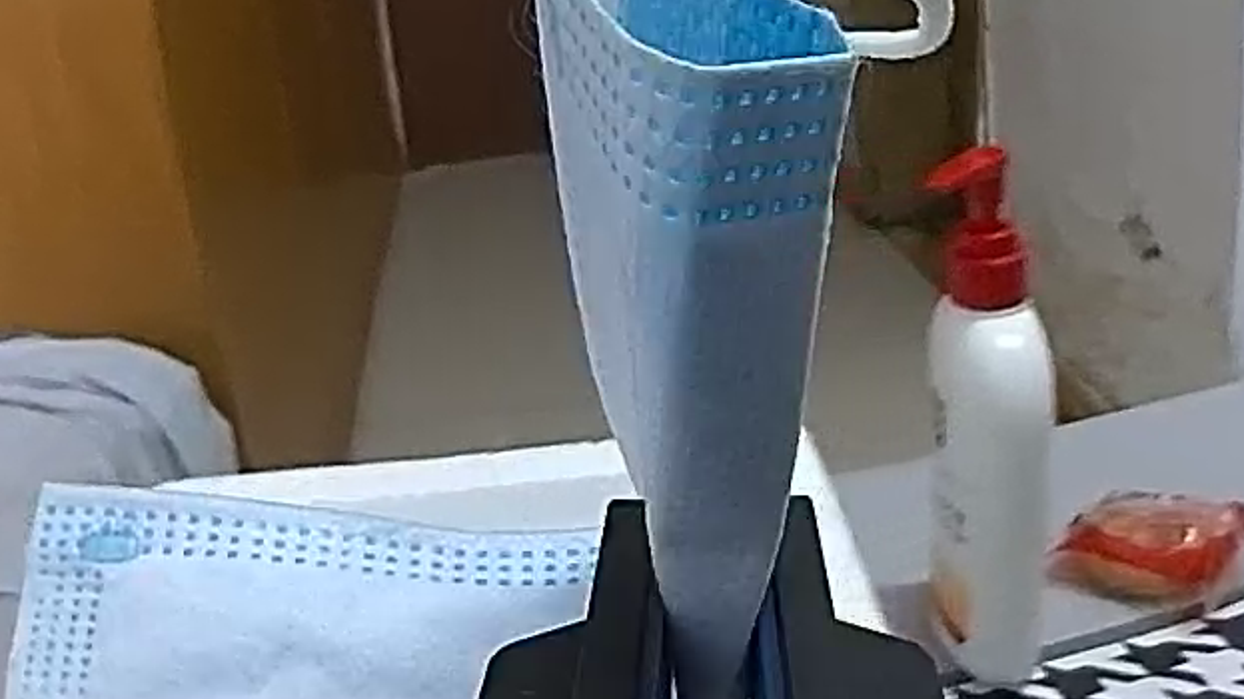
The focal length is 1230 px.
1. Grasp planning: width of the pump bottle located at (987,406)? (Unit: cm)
My estimate is 4.1 cm.
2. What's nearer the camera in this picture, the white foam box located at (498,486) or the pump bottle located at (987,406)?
The white foam box is closest.
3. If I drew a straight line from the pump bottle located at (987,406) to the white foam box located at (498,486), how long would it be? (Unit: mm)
Just about 175 mm.
